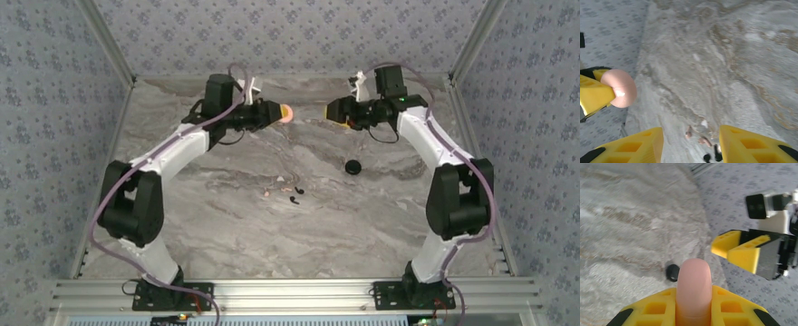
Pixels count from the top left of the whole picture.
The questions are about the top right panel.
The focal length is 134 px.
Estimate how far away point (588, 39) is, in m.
0.59
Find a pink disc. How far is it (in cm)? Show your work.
Pixel: (619, 87)
Edge pixels: (611, 69), (628, 106)
Apparent span = √((628 − 611)² + (106 − 69)²) = 41 px
Actual span ≈ 4.9 cm
Distance from the camera = focal length × actual span ÷ apparent span = 134 × 4.9 ÷ 41 = 16.0 cm
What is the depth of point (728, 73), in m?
0.29
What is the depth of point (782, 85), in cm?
21.5
